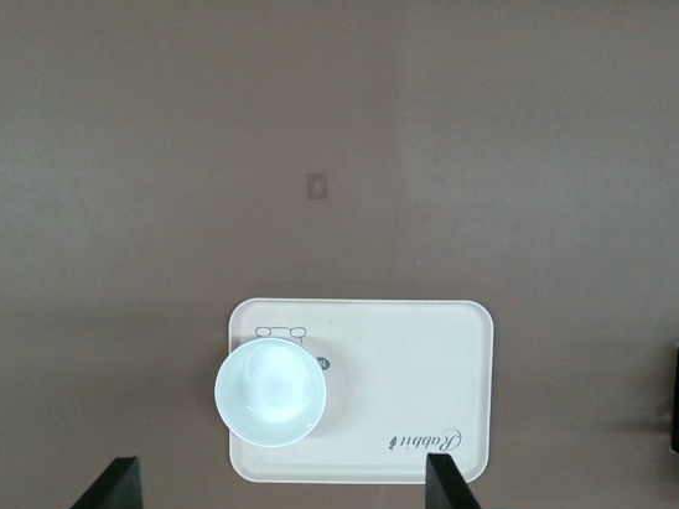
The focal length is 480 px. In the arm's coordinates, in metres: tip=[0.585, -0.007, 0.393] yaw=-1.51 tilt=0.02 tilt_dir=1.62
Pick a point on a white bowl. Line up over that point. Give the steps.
White bowl: pixel (269, 382)
Spot straight below the gripper: (314, 306)
Gap right in the picture ≈ -0.052 m
Gap up in the picture ≈ -0.084 m
Picture right, in the arm's axes = (cos(yaw), sin(yaw)) = (cos(-1.51), sin(-1.51)) = (0.061, -0.998)
Picture up, in the arm's axes = (-sin(yaw), cos(yaw)) = (0.998, 0.061)
Move = gap right × picture right + gap up × picture up = -0.052 × (0.061, -0.998) + (-0.084) × (0.998, 0.061) = (-0.087, 0.047) m
New position = tip + move = (0.585, -0.007) + (-0.087, 0.047) = (0.498, 0.040) m
Length of the move = √((-0.087)² + 0.047²) = 0.099 m
Already lined up (within 0.02 m)? 0.099 ≥ 0.02, so no
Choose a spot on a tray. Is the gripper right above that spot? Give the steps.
Tray: pixel (407, 363)
Spot straight below the gripper: (314, 306)
Gap right in the picture ≈ 0.108 m
Gap up in the picture ≈ -0.070 m
Picture right, in the arm's axes = (cos(yaw), sin(yaw)) = (cos(-1.51), sin(-1.51)) = (0.061, -0.998)
Picture up, in the arm's axes = (-sin(yaw), cos(yaw)) = (0.998, 0.061)
Move = gap right × picture right + gap up × picture up = 0.108 × (0.061, -0.998) + (-0.070) × (0.998, 0.061) = (-0.063, -0.112) m
New position = tip + move = (0.585, -0.007) + (-0.063, -0.112) = (0.522, -0.119) m
Length of the move = √((-0.063)² + (-0.112)²) = 0.129 m
Lined up (within 0.02 m)? 0.129 ≥ 0.02, so no
